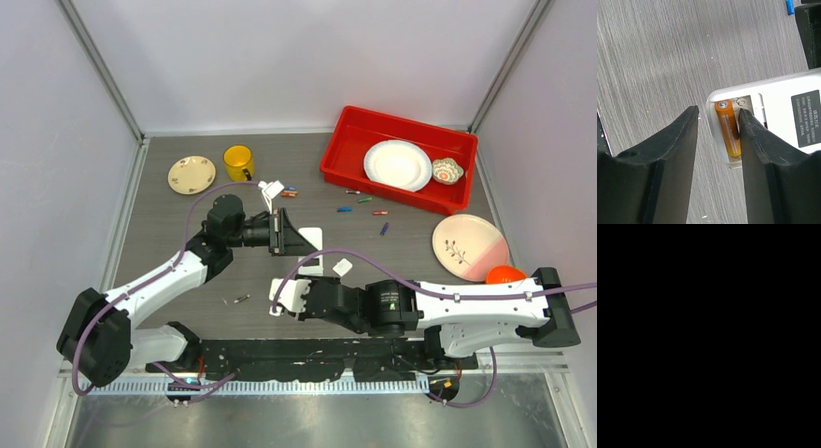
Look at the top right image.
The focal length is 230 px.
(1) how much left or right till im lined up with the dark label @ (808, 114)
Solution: I'd say 5.4 cm to the right.
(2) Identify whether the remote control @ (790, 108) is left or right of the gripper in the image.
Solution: My answer: right.
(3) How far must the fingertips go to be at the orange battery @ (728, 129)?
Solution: approx 1.6 cm
